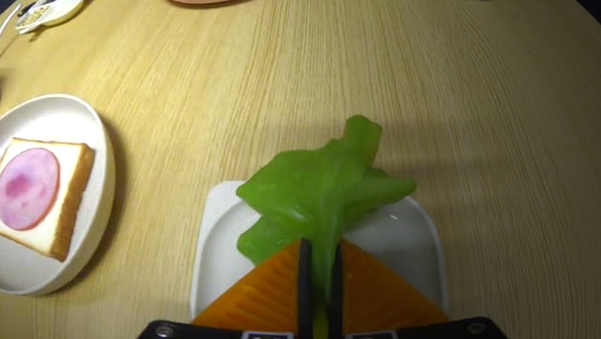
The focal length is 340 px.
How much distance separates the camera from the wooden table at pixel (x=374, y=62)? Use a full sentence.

Relative to the camera, the wooden table at pixel (x=374, y=62) sits at a depth of 28.4 cm.

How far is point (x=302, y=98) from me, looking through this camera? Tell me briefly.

The z-distance from the camera to point (x=302, y=98) is 26.4 cm.

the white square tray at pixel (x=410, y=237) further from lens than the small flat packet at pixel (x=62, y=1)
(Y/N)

N

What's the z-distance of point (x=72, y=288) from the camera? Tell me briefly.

The camera is separated from point (x=72, y=288) by 17.9 cm.

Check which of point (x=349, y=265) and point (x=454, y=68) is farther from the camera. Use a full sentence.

Between point (x=349, y=265) and point (x=454, y=68), the more distant from the lens is point (x=454, y=68).

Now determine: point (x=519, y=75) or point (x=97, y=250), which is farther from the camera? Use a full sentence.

Between point (x=97, y=250) and point (x=519, y=75), the one that lies farther from the camera is point (x=519, y=75).

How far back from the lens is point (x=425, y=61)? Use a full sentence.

The estimated depth of point (x=425, y=61) from the camera is 28.0 cm.

